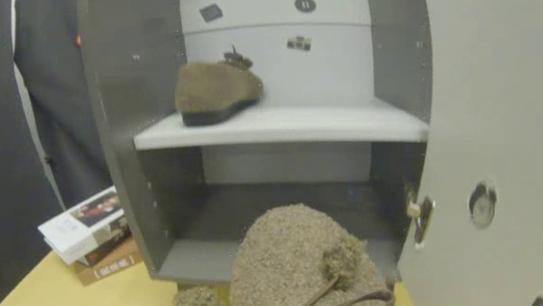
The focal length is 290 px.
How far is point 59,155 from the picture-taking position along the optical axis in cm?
80.6

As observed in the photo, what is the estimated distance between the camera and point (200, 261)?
1.206 ft

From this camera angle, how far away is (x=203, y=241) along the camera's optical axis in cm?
41.1

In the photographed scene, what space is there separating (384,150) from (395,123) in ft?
0.512

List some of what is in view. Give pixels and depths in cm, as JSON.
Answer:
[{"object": "shoe cabinet", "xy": [121, 95], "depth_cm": 30.2}, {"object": "white shelf", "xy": [286, 127], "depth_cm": 30.5}]

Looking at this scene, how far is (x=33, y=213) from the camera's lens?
73.0cm

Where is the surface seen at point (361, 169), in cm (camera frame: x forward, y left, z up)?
(56.6, -18.0, -3.3)

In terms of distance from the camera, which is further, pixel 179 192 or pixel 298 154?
pixel 298 154

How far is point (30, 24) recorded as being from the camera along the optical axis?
64.3 centimetres

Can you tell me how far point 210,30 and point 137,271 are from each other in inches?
22.03

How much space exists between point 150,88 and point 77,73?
1.876 feet

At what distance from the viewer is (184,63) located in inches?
19.21

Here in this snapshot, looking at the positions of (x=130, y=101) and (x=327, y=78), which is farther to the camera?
(x=327, y=78)

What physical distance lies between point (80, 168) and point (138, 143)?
26.99 inches

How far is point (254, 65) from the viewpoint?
19.87 inches

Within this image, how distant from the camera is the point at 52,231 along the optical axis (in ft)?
1.508

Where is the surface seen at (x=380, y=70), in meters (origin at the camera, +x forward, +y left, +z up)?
(0.454, -0.185, 0.166)

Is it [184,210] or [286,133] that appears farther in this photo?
[184,210]
